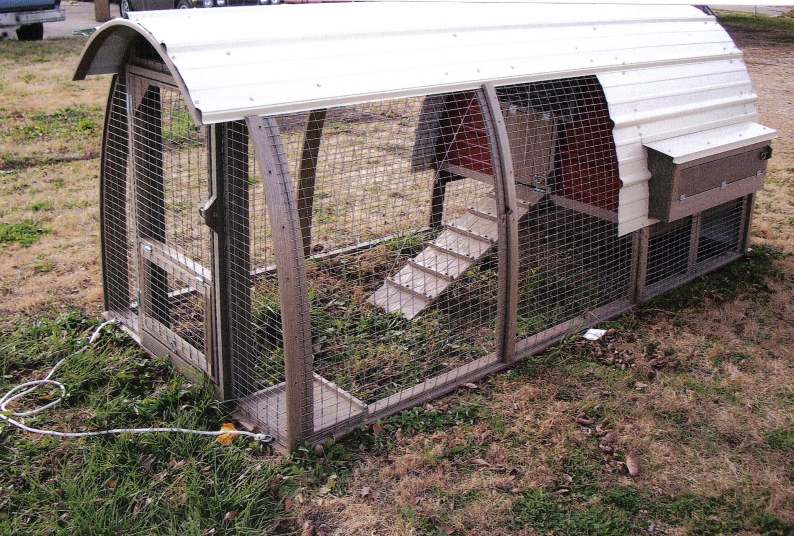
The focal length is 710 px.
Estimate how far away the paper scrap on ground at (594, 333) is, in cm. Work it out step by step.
Endpoints: (582, 336), (606, 331)
Actual size ≈ 15.8 cm
Size in the image = √((606 - 582)² + (336 - 331)²) = 25 px
Depth = focal length × actual size / size in the image = 710 × 15.8 / 25 = 448.7 cm
